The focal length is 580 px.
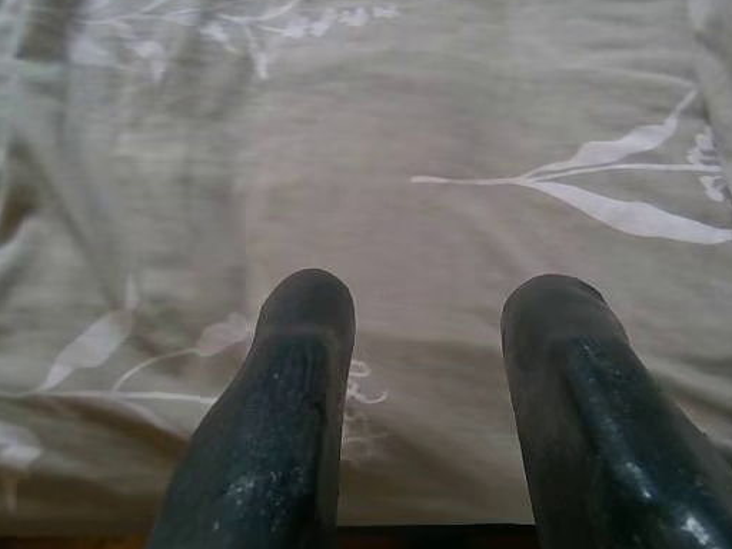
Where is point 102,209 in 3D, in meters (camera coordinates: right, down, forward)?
(-0.132, -0.033, 0.290)

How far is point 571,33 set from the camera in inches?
11.06

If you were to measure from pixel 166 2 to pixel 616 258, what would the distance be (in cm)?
27.3

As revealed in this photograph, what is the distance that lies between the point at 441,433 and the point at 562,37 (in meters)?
0.20

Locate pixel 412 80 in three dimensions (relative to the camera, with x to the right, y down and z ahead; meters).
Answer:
(0.023, -0.098, 0.287)

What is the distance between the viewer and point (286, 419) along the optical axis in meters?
0.06

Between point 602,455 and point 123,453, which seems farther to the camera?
point 123,453

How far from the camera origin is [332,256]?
0.876 feet

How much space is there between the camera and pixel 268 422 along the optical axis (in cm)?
6.1

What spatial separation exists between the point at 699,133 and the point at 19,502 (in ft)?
1.22

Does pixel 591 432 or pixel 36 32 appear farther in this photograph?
pixel 36 32

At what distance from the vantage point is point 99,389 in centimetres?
27.3

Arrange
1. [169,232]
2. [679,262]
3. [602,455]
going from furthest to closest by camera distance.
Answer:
[169,232] → [679,262] → [602,455]

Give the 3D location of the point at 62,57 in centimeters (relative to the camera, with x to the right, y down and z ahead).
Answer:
(-16.6, -11.8, 31.5)

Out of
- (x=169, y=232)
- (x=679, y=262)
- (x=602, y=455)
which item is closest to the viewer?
(x=602, y=455)

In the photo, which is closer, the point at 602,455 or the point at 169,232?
the point at 602,455

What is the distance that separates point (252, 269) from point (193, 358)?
4.9cm

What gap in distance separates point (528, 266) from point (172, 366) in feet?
0.56

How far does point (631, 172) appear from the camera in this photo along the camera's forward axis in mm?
255

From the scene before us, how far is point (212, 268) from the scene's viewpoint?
276mm

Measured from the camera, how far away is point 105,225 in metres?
0.29

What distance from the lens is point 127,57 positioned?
0.31 metres

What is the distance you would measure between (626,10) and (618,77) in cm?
3.9
